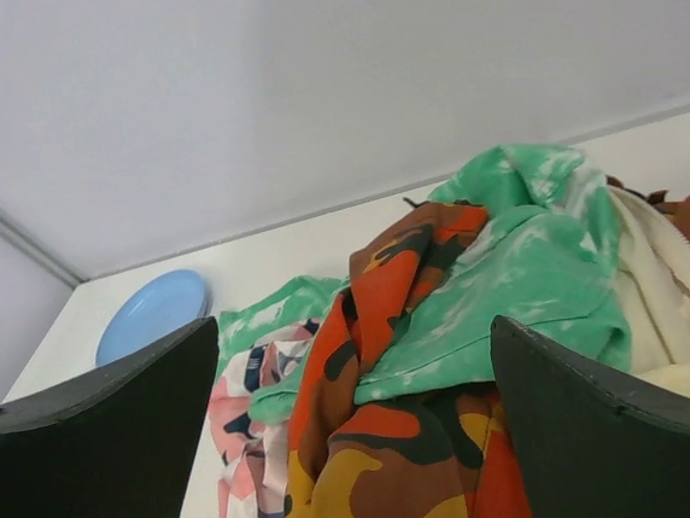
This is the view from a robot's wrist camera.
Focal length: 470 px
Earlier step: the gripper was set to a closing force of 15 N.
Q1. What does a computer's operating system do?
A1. It manages the computer's hardware and lets other programs run on it.

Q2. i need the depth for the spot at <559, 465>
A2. 9.7 cm

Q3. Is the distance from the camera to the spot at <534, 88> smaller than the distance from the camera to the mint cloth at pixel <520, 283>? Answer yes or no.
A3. no

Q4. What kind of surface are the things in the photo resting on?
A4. A plain white surface

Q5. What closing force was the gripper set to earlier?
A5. 15 N

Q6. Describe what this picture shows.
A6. A heap of crumpled fabrics, including mint green, orange-and-brown camouflage and cream ones, lies on a white surface near a round blue object, with two dark gripper fingers in front.

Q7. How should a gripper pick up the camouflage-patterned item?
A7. Pinch a raised fold and lift slowly so that it doesn't drag the other pieces along.

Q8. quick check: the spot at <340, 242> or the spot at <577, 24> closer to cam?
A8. the spot at <577, 24>

